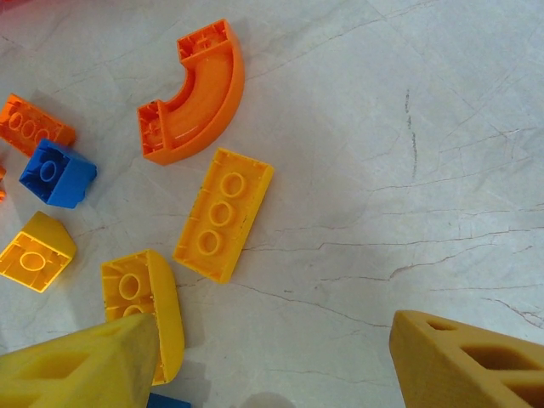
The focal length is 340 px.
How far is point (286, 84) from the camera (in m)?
0.185
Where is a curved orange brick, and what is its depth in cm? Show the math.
Position in the image: (180, 127)
Edge pixels: (157, 162), (232, 31)
Span in the image = √((232 − 157)² + (162 − 31)²) = 151 px
Actual span ≈ 8.4 cm
Depth = focal length × actual span / span in the image = 340 × 8.4 / 151 = 18.9 cm
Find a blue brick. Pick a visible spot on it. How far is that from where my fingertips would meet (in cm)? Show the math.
Where the fingertips would meet: pixel (273, 331), depth ≈ 9.3 cm
Blue brick: pixel (57, 173), depth ≈ 20.1 cm
Forward = object depth − fingertip depth = 20.1 − 9.3 = 10.8 cm
Right of the fingertips ≈ -12.9 cm
Down from the fingertips ≈ -5.4 cm
Total distance = √(forward² + right² + down²) = √(10.8² + (-12.9)² + (-5.4)²) = 17.7 cm
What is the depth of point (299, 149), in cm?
17.6
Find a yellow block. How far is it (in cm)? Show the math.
Position in the image: (214, 235)
Edge pixels: (199, 272), (246, 158)
Span in the image = √((246 − 199)² + (272 − 158)²) = 123 px
Actual span ≈ 6.3 cm
Depth = focal length × actual span / span in the image = 340 × 6.3 / 123 = 17.4 cm
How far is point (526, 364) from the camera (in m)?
0.064
